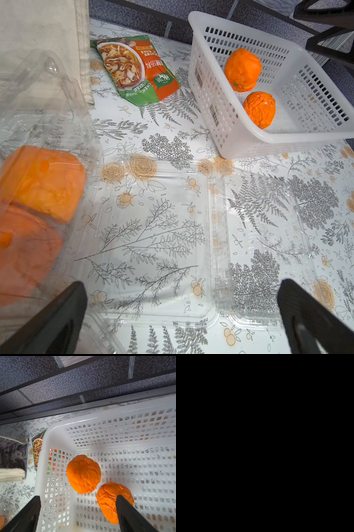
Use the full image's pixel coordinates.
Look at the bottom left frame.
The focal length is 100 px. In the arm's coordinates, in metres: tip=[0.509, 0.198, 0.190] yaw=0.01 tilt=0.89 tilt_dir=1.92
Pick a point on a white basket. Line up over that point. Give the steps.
White basket: pixel (117, 410)
Going straight down, the gripper lands at: (99, 493)
Gap right in the picture: about 0.052 m
Gap up in the picture: about 0.132 m
Picture right, in the arm's axes = (cos(yaw), sin(yaw)) = (cos(0.01), sin(0.01)) = (1.000, 0.010)
Picture up, in the arm's axes = (-sin(yaw), cos(yaw)) = (-0.010, 1.000)
Move = gap right * picture right + gap up * picture up = 0.052 * (1.000, 0.010) + 0.132 * (-0.010, 1.000) = (0.051, 0.133) m
Goal = tip + move = (0.509, 0.198) + (0.051, 0.133) = (0.560, 0.331) m
Length of the move = sqrt(0.051^2 + 0.133^2) = 0.142 m
Lined up already (within 0.02 m)? 0.142 >= 0.02, so no
